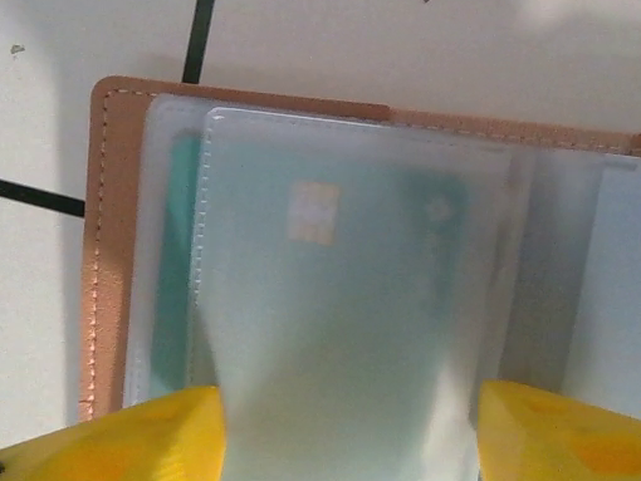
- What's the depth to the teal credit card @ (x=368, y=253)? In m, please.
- 0.088 m
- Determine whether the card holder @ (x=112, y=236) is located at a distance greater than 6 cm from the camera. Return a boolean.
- true
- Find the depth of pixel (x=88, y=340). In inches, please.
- 4.4 in
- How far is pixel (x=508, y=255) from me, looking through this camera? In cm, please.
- 8.9 cm
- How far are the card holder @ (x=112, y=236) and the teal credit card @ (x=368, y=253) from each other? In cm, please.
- 5.4 cm
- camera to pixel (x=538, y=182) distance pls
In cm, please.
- 8.9 cm
